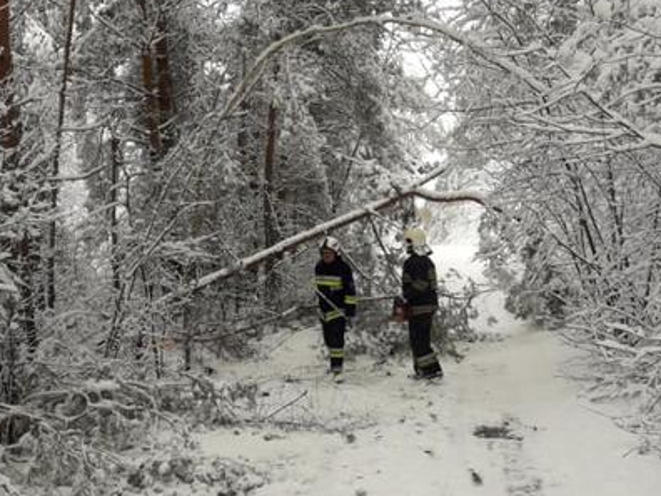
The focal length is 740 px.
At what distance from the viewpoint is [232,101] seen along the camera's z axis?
23.0 feet

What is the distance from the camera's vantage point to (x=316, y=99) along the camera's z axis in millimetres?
14312

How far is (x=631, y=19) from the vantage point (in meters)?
5.26

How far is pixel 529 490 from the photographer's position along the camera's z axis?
5.81 metres

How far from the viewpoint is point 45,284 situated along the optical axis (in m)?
6.68

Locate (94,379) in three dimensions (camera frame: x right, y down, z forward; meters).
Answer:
(-1.98, 1.10, 6.08)

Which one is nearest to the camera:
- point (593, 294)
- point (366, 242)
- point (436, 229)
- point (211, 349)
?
point (593, 294)

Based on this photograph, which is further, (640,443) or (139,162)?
(139,162)

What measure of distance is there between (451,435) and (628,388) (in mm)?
1860

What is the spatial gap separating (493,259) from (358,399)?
445 cm

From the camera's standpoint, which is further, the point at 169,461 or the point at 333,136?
the point at 333,136

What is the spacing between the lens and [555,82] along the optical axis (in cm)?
588

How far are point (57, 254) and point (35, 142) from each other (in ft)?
4.17

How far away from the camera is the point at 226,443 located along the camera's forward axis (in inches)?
283

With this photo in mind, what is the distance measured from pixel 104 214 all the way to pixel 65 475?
2.93 meters

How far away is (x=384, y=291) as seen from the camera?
13.1 metres

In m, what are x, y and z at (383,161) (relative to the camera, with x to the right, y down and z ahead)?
(1.11, -1.82, 16.01)

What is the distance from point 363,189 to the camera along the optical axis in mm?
16202

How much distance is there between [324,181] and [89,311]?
8332mm

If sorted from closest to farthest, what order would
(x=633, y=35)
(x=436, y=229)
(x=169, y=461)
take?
(x=633, y=35), (x=169, y=461), (x=436, y=229)

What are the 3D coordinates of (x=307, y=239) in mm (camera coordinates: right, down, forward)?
(-291, -96, 9510)

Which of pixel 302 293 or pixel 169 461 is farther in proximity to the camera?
pixel 302 293

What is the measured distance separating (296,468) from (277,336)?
707 centimetres
